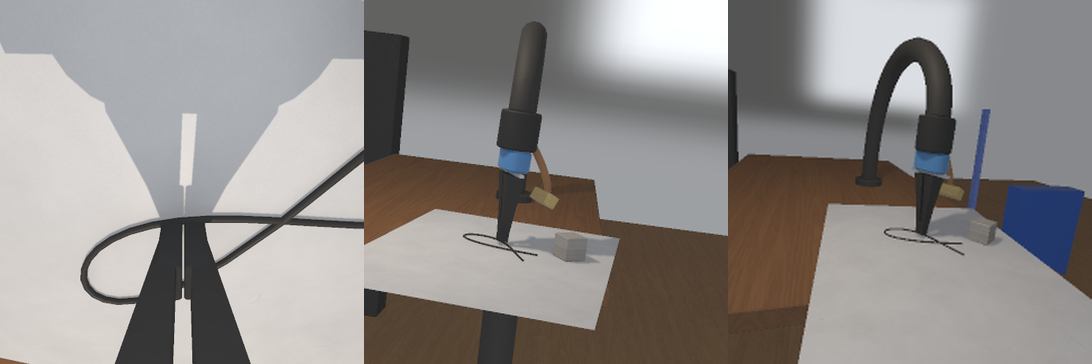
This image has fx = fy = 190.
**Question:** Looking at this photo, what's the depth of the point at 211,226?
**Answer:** 9.7 cm.

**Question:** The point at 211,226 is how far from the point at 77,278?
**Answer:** 8.5 cm.

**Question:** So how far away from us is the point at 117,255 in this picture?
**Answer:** 10.7 cm.

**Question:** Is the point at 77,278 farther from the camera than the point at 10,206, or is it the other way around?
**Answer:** The point at 77,278.

